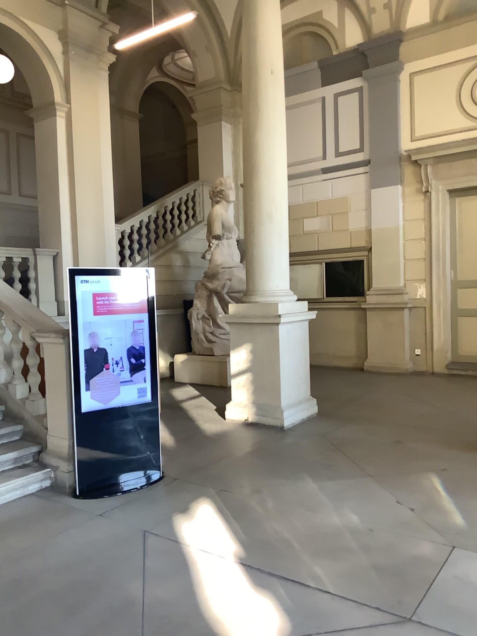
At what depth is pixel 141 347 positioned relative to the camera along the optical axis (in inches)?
180

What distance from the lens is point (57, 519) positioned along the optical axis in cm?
371

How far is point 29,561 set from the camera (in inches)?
123

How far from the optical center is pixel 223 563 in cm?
303

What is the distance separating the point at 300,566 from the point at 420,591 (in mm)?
640

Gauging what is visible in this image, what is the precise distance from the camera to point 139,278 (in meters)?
4.59

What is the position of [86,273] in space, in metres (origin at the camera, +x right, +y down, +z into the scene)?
(-1.24, -0.31, 4.34)

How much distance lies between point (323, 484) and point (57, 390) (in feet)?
7.67

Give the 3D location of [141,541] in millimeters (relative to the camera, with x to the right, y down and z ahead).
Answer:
(-605, 1455, 3324)

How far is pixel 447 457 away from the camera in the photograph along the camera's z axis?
15.4ft

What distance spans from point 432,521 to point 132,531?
1.98 metres

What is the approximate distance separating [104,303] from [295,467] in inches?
85.9

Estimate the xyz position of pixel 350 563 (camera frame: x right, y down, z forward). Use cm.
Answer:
(64, 143, 298)

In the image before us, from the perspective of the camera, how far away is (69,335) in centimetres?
440

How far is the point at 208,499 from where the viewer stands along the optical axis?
3.96m

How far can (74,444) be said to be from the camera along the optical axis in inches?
167
